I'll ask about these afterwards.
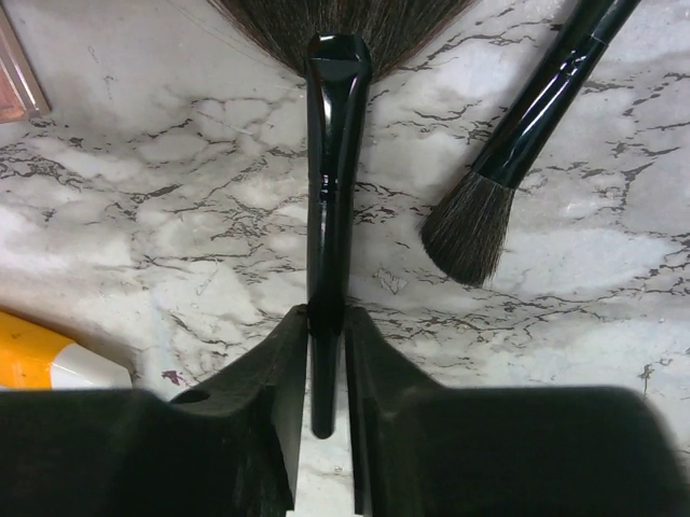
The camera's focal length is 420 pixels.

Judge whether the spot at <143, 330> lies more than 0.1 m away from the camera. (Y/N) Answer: Y
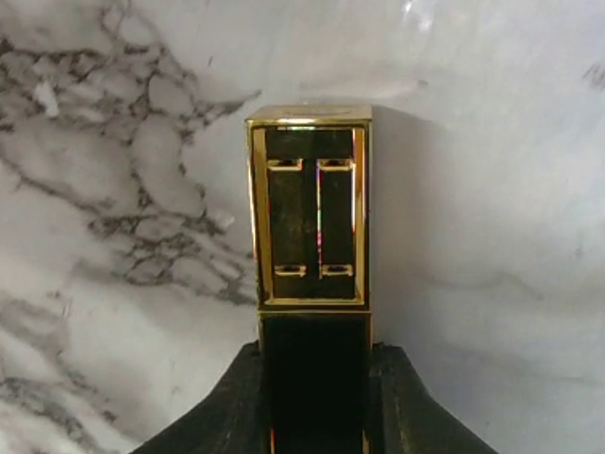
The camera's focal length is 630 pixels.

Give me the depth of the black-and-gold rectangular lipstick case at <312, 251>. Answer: about 0.120 m
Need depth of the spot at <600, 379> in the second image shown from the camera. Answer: about 0.131 m
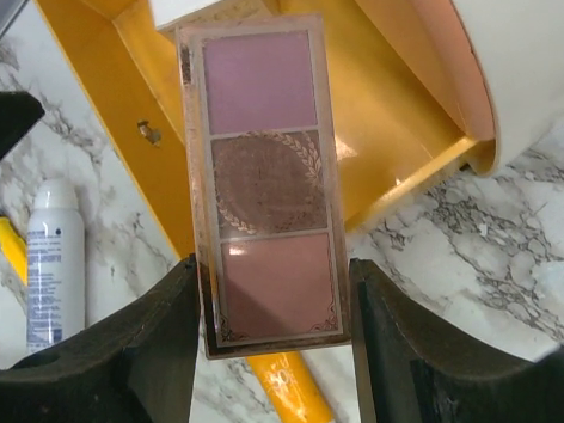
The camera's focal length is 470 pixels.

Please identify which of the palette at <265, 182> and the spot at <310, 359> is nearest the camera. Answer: the palette at <265, 182>
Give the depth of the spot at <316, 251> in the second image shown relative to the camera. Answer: about 0.120 m
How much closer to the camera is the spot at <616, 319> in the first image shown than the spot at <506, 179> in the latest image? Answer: 0.169 m
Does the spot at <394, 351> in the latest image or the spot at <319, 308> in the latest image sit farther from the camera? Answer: the spot at <319, 308> in the latest image
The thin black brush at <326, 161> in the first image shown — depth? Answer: about 0.116 m
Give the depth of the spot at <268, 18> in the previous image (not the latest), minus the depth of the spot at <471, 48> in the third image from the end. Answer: 0.031 m
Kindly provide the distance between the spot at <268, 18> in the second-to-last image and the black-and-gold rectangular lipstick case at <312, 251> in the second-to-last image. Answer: about 0.054 m
